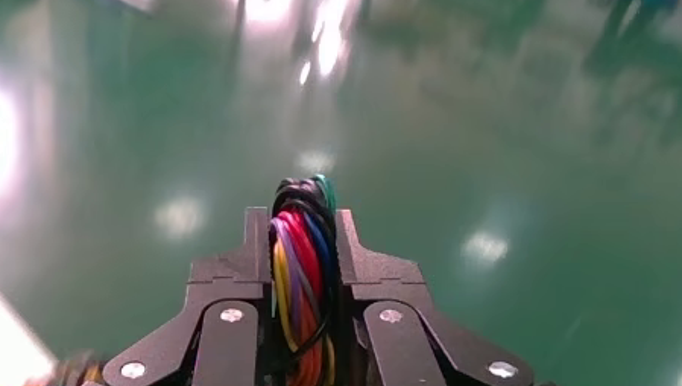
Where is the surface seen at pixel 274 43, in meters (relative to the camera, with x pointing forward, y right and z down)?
(3.331, -0.342, -0.746)

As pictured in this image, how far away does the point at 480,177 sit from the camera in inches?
104.80

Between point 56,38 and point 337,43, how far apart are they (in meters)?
1.405

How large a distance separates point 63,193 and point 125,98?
696 millimetres

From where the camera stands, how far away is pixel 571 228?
97.52 inches

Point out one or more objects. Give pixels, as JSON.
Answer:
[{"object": "wires", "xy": [299, 306]}]

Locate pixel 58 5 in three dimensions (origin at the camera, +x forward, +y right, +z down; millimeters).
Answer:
(3286, -1452, -968)

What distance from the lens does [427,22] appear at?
4094 millimetres

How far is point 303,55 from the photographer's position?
10.772 ft

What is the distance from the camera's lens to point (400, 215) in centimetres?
233.0

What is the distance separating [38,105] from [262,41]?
4.070ft

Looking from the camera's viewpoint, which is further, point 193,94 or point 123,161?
point 193,94

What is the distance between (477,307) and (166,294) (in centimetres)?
90.9

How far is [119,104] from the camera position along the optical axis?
2.537 m

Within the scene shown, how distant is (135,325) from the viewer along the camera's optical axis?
161.0 cm

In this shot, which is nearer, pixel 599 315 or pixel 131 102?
pixel 599 315

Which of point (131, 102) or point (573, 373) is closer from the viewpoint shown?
point (573, 373)

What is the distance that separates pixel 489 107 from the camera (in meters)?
3.234
